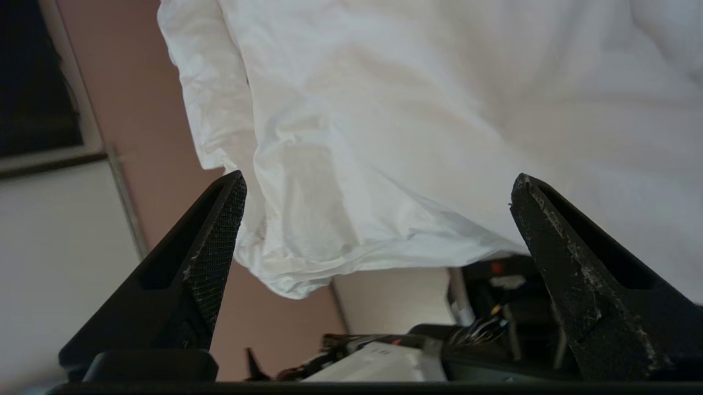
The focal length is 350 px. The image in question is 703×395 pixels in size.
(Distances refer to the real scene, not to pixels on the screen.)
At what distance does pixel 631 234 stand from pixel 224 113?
32.60 inches

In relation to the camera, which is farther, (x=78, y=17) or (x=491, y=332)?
(x=78, y=17)

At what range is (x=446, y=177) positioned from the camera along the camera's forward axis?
293 mm

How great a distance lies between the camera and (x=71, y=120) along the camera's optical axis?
5.802 ft

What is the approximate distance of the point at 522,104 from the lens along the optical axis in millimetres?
250

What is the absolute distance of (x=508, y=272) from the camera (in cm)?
86.4

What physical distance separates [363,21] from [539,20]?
0.149 meters

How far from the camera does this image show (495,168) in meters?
0.261

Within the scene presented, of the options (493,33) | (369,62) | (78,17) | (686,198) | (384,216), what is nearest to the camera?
(686,198)

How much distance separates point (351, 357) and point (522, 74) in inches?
24.14

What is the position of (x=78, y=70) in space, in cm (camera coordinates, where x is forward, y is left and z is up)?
(181.5, 141.9, 64.5)

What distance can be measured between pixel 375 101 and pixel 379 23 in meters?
0.067

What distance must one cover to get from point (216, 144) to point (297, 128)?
0.385 metres

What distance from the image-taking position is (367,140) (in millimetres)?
362

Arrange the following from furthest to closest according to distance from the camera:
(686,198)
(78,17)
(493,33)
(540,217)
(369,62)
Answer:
(78,17), (369,62), (493,33), (686,198), (540,217)

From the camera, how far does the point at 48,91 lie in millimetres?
1726

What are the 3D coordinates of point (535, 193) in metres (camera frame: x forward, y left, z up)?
(0.111, -0.057, 0.001)

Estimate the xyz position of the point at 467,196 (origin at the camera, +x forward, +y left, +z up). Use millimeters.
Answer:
(281, -89, -1)

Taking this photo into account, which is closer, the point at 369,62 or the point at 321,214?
the point at 369,62

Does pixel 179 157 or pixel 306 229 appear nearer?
pixel 306 229

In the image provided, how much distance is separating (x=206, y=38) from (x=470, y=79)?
81.8cm

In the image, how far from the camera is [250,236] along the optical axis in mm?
877

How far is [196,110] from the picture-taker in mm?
892
